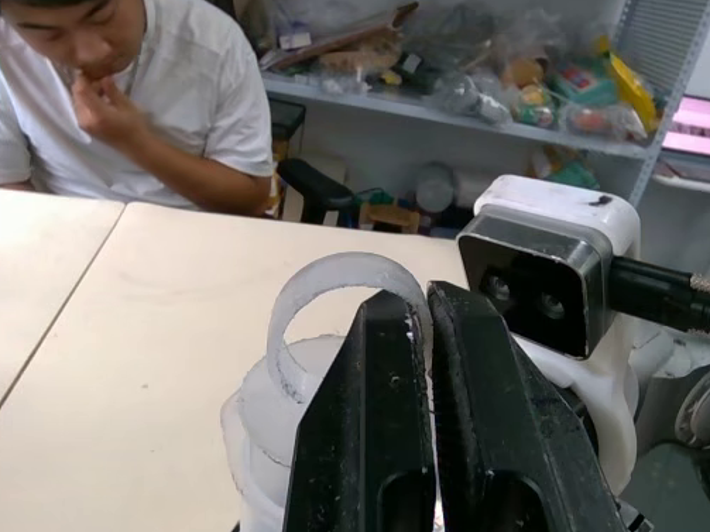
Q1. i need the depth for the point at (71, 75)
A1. 78.3 cm.

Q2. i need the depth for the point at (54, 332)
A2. 41.0 cm.

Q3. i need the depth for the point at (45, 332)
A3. 41.1 cm.

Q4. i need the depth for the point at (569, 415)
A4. 6.7 cm.

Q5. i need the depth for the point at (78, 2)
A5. 61.9 cm.

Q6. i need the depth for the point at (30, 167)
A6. 86.7 cm.

